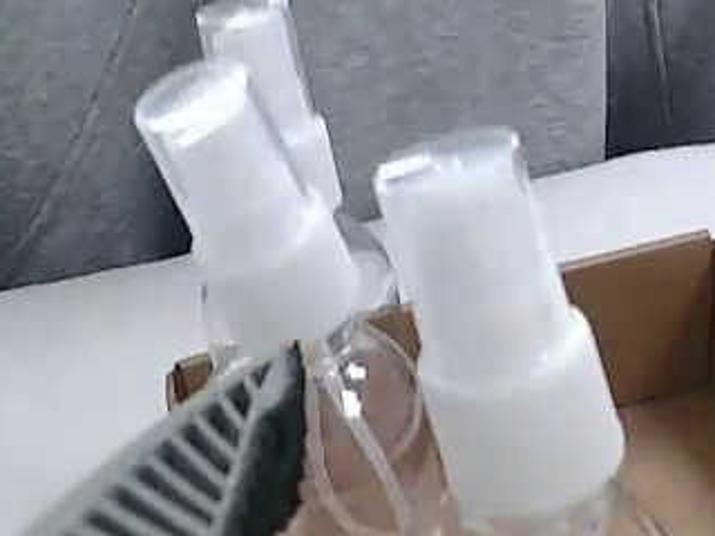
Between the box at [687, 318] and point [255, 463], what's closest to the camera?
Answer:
point [255, 463]
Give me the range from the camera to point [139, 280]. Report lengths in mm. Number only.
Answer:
402
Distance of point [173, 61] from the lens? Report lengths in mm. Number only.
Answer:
411
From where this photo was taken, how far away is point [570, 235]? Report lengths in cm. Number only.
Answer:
39.5
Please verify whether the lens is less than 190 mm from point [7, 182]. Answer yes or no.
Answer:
No
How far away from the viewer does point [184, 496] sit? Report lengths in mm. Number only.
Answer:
98
